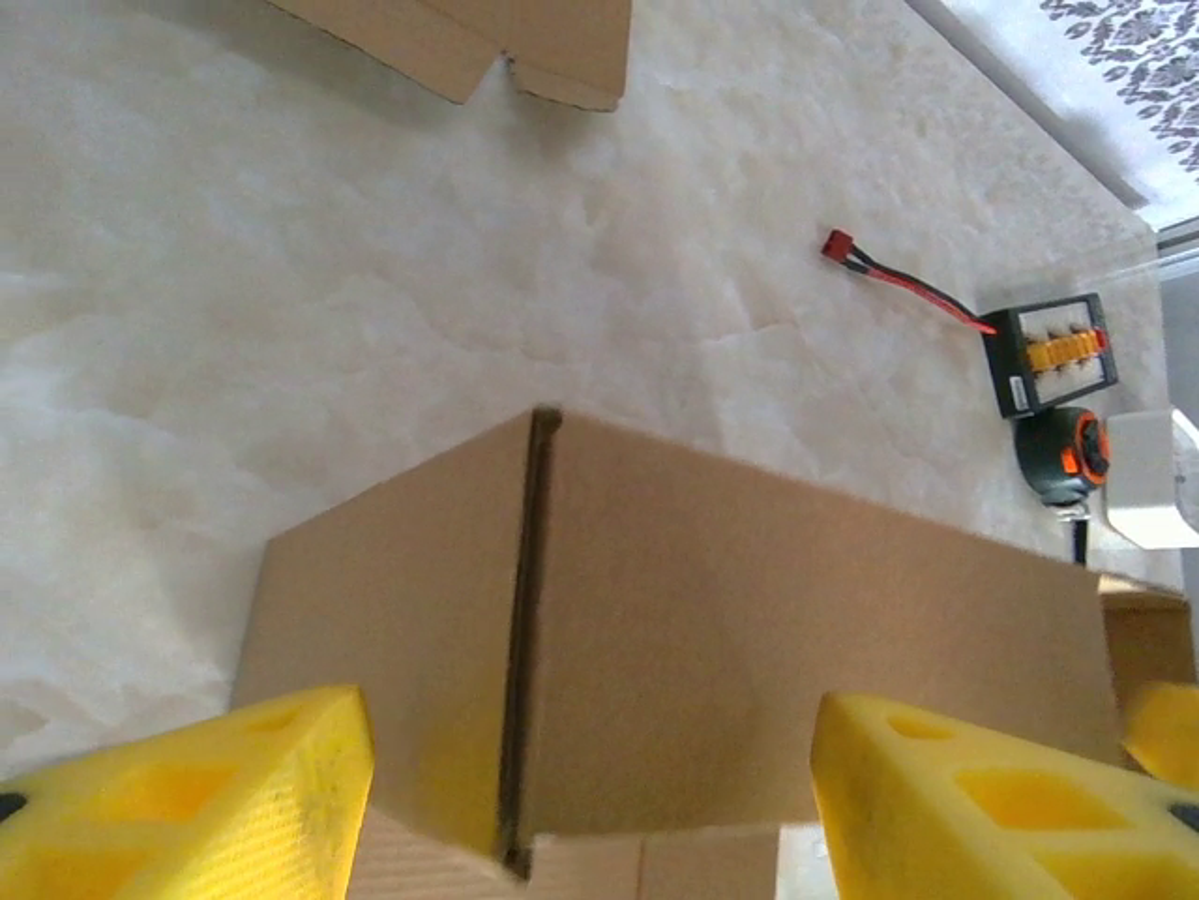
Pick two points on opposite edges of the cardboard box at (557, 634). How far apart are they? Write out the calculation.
Physical span ≈ 19.1 cm
Edges: (235, 688), (1035, 555)
Span in the image = √((1035 - 235)² + (688 - 555)²) = 811 px
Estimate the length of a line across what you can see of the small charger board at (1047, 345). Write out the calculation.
Physical span ≈ 6.4 cm
Edges: (1038, 305), (1060, 401)
Span in the image = √((1060 - 1038)² + (401 - 305)²) = 98 px
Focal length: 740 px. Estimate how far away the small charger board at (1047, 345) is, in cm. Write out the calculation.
Distance = focal length · physical span / span in the image = 740 · 6.4 / 98 = 48.3 cm
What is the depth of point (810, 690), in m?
0.103
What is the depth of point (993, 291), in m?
0.472
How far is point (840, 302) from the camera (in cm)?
37.7
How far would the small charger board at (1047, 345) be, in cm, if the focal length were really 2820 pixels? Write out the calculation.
Distance = focal length · physical span / span in the image = 2820 · 6.4 / 98 = 184.2 cm
